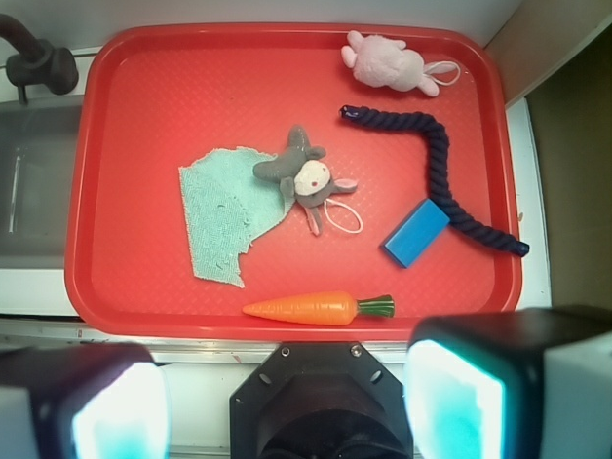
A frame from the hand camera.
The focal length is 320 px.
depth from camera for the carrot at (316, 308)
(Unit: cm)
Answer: Maybe 26.8 cm.
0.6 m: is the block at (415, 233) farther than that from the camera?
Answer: Nope.
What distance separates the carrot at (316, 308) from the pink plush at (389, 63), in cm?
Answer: roughly 22.6 cm
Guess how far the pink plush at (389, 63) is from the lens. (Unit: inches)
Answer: 11.3 in or so.
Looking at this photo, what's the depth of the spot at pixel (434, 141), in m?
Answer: Approximately 0.304 m.
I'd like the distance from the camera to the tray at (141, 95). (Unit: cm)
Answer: It's 30.4 cm away.
